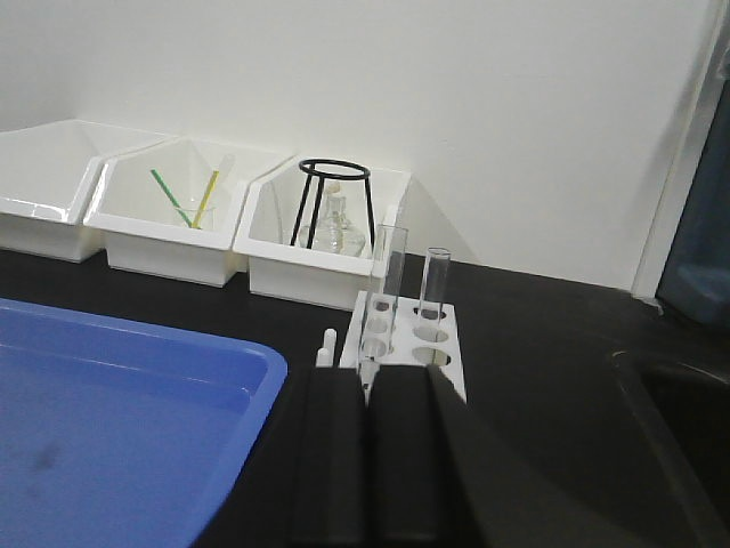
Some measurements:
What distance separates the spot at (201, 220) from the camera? I'd say 65.6cm.
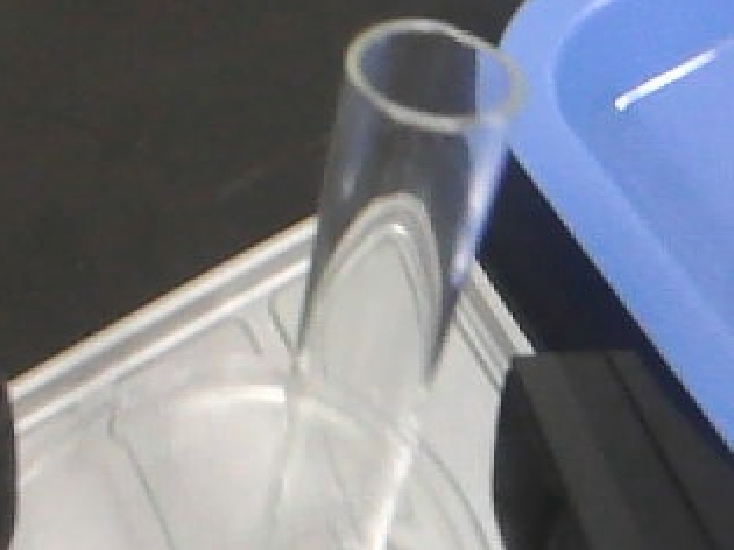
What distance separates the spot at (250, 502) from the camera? I'd say 26.2cm.
